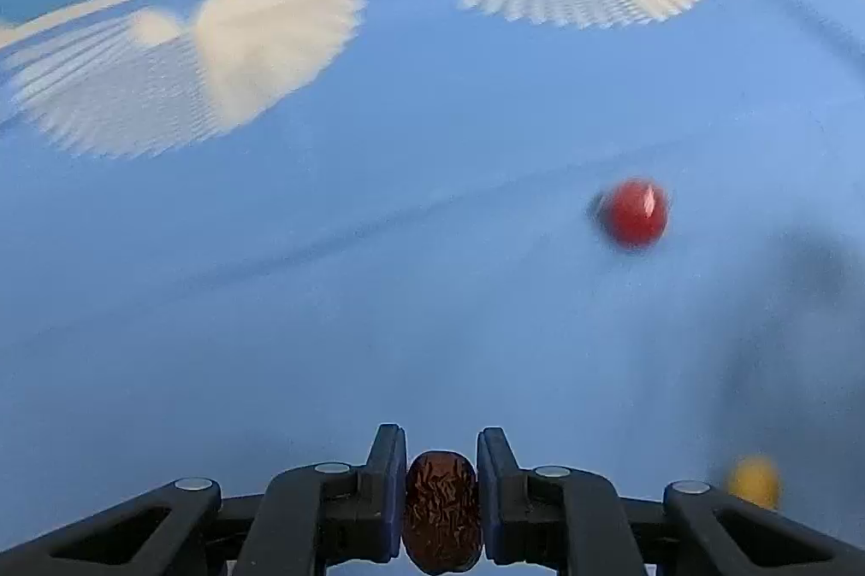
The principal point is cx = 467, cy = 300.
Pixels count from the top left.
Report the vector from the camera to the wrinkled dark brown date as three numbers in millimetres, with axes x forward, y right, z down. (121, -1, 46)
